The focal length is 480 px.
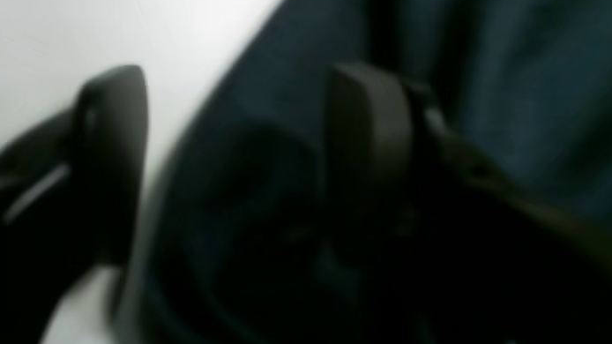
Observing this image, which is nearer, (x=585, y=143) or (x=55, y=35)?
(x=55, y=35)

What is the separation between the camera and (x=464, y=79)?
14.8 cm

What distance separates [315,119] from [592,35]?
5.12 inches

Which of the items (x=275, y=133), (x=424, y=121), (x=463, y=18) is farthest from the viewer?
(x=463, y=18)

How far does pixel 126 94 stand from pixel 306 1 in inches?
2.61

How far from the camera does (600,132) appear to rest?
0.595ft

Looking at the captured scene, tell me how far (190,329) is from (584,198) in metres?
0.133

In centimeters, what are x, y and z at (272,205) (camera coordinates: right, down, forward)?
(-0.8, 0.8, 11.6)

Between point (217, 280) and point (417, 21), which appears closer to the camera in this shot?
point (217, 280)

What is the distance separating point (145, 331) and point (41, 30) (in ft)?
0.240

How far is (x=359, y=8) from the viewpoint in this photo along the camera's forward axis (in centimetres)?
14.6

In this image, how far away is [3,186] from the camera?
0.066 meters

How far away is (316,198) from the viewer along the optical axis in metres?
0.121

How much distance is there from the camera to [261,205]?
11.5 centimetres

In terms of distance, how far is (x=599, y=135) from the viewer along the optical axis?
181mm

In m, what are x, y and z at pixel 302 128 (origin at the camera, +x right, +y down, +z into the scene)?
(-0.001, -0.011, 0.122)

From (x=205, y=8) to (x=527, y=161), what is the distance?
108 mm

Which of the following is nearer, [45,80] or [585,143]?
[45,80]

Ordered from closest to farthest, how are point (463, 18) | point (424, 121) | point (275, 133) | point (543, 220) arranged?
point (543, 220)
point (424, 121)
point (275, 133)
point (463, 18)

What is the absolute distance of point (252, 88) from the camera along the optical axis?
0.400ft

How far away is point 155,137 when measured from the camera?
109 mm

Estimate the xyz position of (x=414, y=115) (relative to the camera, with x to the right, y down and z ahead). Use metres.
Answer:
(0.020, -0.011, 0.093)

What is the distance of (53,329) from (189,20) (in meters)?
0.080
